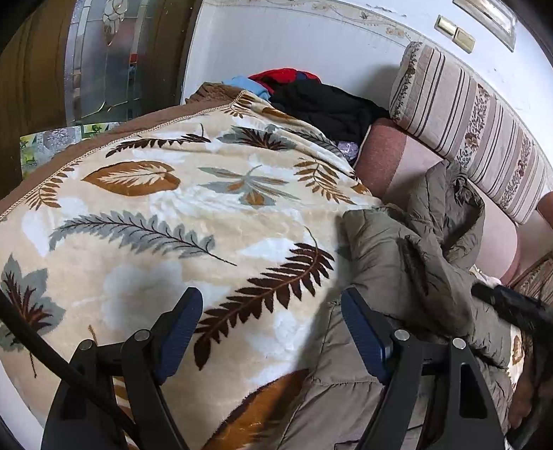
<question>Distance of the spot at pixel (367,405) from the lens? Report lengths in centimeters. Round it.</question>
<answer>13 cm.</answer>
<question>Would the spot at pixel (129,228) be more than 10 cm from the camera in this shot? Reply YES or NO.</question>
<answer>YES.</answer>
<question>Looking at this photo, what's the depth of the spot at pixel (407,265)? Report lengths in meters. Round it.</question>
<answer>0.23 m.</answer>
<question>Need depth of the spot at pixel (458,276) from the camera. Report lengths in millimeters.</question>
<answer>205 mm.</answer>
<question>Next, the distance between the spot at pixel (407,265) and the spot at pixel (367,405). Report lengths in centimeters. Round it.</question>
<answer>17 cm.</answer>
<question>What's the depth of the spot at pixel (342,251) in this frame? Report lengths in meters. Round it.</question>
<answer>0.32 m.</answer>
